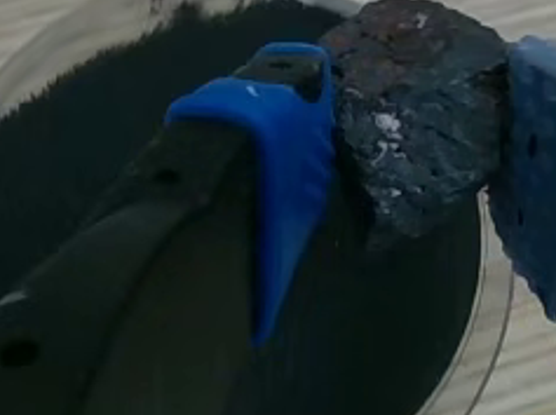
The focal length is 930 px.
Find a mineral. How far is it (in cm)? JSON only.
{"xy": [416, 101], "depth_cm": 13.3}
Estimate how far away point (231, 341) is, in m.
0.12
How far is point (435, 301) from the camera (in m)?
0.16
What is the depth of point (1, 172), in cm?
14.8
